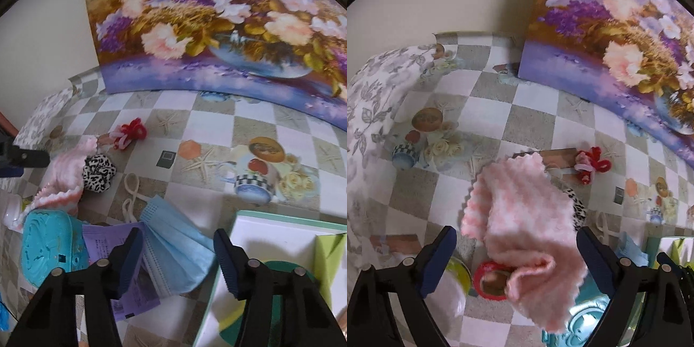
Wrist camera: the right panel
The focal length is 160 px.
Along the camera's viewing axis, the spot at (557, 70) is 21.1cm out.
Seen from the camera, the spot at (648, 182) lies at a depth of 23.0cm.
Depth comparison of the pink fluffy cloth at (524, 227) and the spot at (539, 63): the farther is the spot at (539, 63).
